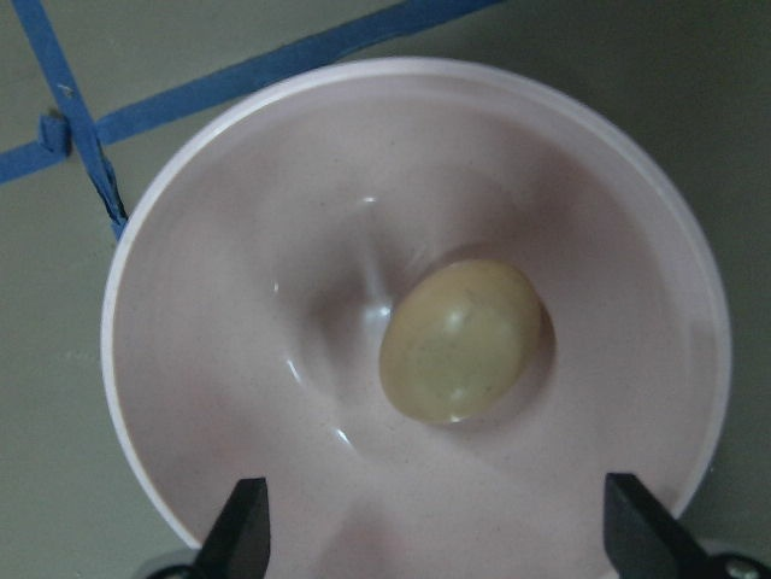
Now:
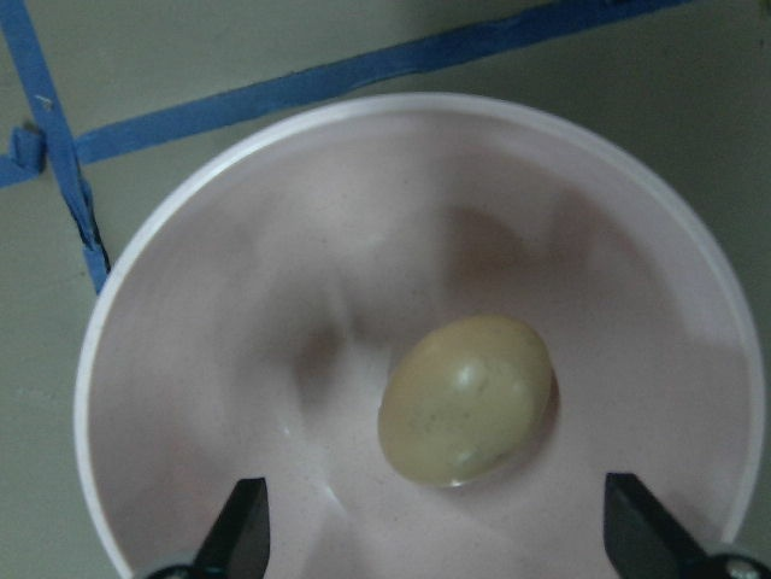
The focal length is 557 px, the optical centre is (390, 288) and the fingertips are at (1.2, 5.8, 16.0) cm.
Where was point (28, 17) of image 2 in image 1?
[44, 12]
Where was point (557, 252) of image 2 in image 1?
[542, 202]
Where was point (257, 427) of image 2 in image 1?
[275, 380]
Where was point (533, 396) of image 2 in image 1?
[520, 332]
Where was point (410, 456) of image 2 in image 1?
[411, 397]
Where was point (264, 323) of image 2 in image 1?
[274, 282]
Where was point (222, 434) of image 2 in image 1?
[243, 388]
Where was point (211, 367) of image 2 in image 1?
[227, 325]
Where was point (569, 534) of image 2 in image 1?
[564, 472]
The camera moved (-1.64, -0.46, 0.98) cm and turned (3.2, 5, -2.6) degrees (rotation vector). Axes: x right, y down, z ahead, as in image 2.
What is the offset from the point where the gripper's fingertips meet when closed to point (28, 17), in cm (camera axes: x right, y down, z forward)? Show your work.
In image 1: (44, 12)
Lens distortion: small
With the camera's turn undone = (44, 12) rotated by (-3.2, -5, 2.6) degrees = (-4, 18)
Parallax in x = -4 - 28 = -32 px
Pixels from centre = -4 - 390 = -394 px
Depth = (focal length * move right - pixels from centre * move ahead) / parallax = (557 * (-1.64) - (-394) * 0.98) / (-32) = (-913.48 - (-386.12)) / (-32) = -527.36 / (-32) = 16.5 cm
Right of the camera = (x - centre x) * depth / focal length = (28 - 390) * 16.5 / 557 = -10.7 cm
Down from the camera = (y - centre y) * depth / focal length = (17 - 288) * 16.5 / 557 = -8.0 cm
From the fingertips = (right, down, depth) - fingertips = (-10.7, -8.0, 16.5) - (1.2, 5.8, 16.0) = (-11.9, -13.8, 0.5) cm
Between the fingers? no
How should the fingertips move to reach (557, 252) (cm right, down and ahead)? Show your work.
In image 1: (542, 202)
Lens distortion: small
With the camera's turn undone = (542, 202) rotated by (-3.2, -5, 2.6) degrees = (493, 241)
Parallax in x = 493 - 557 = -64 px
Pixels from centre = 493 - 390 = 103 px
Depth = (focal length * move right - pixels from centre * move ahead) / parallax = (557 * (-1.64) - 103 * 0.98) / (-64) = (-913.48 - 100.94) / (-64) = -1014.42 / (-64) = 15.9 cm
Right of the camera = (x - centre x) * depth / focal length = (557 - 390) * 15.9 / 557 = 4.8 cm
Down from the camera = (y - centre y) * depth / focal length = (252 - 288) * 15.9 / 557 = -1.0 cm
From the fingertips = (right, down, depth) - fingertips = (4.8, -1.0, 15.9) - (1.2, 5.8, 16.0) = (3.6, -6.8, -0.1) cm
Between the fingers? no
